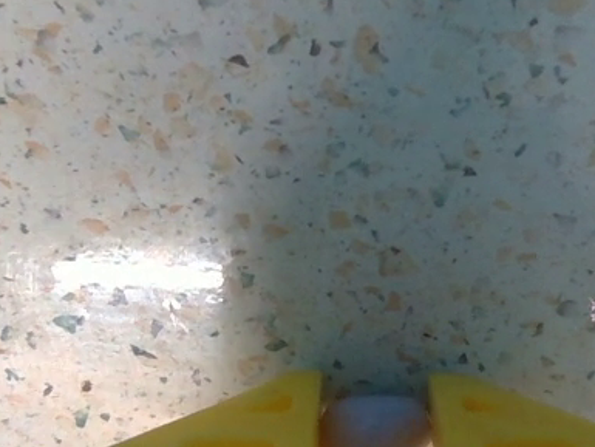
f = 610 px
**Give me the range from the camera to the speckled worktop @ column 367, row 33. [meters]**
The camera is 0.072m from the speckled worktop @ column 367, row 33.

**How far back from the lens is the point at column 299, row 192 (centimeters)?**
Somewhere near 8.2cm.

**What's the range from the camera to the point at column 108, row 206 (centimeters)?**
Looks like 8.7cm.

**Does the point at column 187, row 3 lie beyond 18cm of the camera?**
no

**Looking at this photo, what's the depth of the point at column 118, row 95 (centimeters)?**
About 8.0cm from the camera.

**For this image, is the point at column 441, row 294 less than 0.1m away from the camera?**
yes

